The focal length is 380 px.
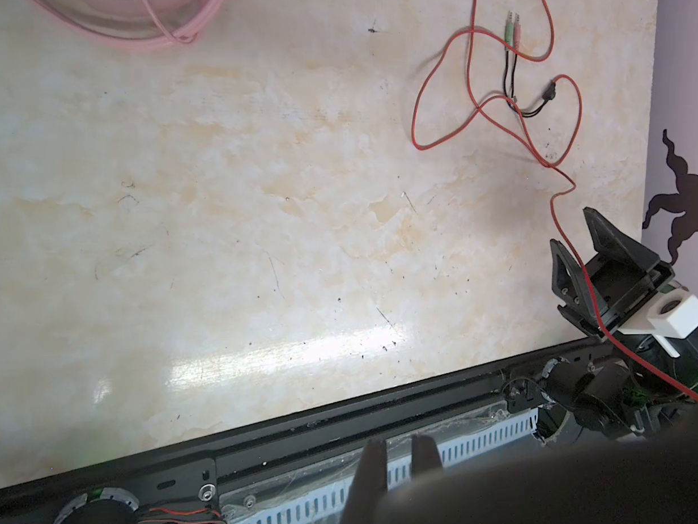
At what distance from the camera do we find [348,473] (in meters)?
0.487

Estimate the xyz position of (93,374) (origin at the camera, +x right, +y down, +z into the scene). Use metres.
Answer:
(-0.229, 0.095, 0.383)

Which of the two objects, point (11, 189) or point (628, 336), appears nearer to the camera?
point (11, 189)

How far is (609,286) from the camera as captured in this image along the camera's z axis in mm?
364

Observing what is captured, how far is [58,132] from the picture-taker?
348mm

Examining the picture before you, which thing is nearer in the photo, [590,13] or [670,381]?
[670,381]

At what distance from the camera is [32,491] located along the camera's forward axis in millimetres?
378

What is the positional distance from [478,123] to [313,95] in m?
0.232

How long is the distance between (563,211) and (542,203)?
5.1cm

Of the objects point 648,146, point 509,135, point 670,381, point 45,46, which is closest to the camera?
point 45,46

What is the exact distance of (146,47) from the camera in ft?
1.161

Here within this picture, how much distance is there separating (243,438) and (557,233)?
52.4 cm

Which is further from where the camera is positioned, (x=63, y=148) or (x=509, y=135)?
(x=509, y=135)

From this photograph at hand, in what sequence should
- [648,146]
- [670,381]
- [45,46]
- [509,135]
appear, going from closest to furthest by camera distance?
[45,46] → [670,381] → [509,135] → [648,146]

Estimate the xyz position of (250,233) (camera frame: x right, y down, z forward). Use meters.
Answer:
(-0.100, -0.029, 0.414)

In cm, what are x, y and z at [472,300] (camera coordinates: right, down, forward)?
(18.1, 5.1, 53.5)

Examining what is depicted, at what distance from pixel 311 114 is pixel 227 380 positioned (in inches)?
11.10

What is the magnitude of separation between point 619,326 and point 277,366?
1.190 feet

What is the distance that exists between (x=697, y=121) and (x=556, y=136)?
328 millimetres

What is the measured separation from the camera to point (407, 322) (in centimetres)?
49.9

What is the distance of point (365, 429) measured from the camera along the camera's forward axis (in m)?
0.494

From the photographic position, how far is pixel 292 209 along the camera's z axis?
42.7cm

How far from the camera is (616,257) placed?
37.1 centimetres
